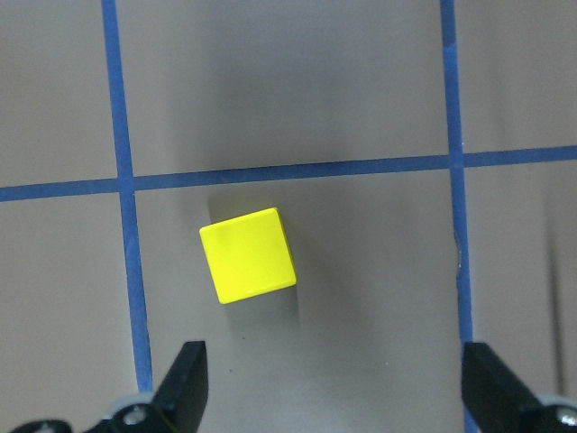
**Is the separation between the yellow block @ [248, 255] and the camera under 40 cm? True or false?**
True

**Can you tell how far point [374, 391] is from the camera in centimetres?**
30.5

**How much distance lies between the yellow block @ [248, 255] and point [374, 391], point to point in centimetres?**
14.7

